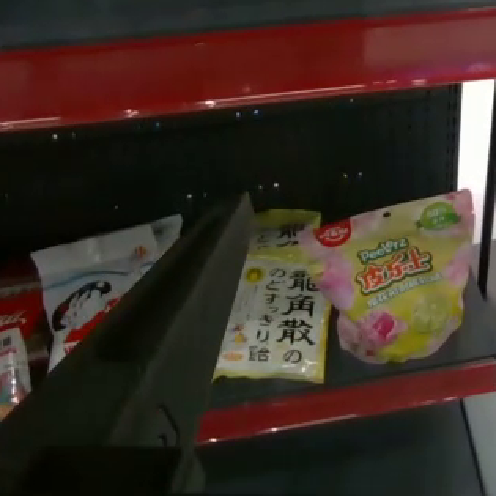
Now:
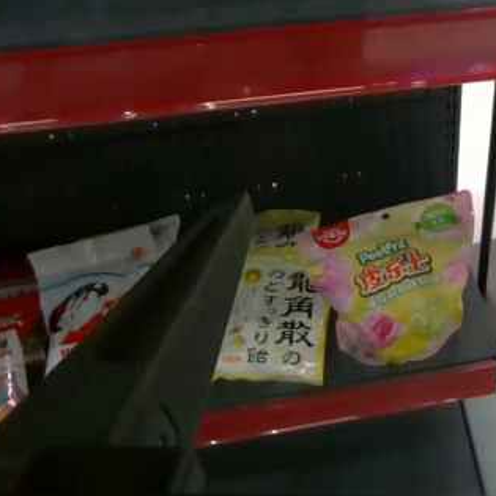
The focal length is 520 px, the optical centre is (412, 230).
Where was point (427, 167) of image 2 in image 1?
[427, 167]
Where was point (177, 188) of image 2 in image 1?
[178, 187]
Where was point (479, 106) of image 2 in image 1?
[479, 105]
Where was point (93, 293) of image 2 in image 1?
[96, 292]
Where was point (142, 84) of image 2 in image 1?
[146, 82]
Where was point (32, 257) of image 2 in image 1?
[35, 256]
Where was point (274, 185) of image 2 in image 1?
[276, 184]
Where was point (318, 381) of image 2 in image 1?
[319, 379]
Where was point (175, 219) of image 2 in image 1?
[177, 218]
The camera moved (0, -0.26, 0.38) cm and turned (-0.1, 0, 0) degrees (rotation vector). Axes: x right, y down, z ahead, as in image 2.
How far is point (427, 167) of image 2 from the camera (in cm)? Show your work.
Match in image 1: (427, 167)
Lens distortion: small
Without the rotation = (427, 167) rotated by (0.1, 0, 0) degrees = (427, 166)
Shift in y = 166 - 167 = -1 px, too small to triangulate
Depth ≈ 75.8 cm
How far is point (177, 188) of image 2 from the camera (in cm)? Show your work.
Match in image 1: (178, 187)
Lens distortion: small
Without the rotation = (178, 187) rotated by (0.1, 0, 0) degrees = (178, 186)
Shift in y = 186 - 188 = -2 px, too small to triangulate
Depth ≈ 70.9 cm
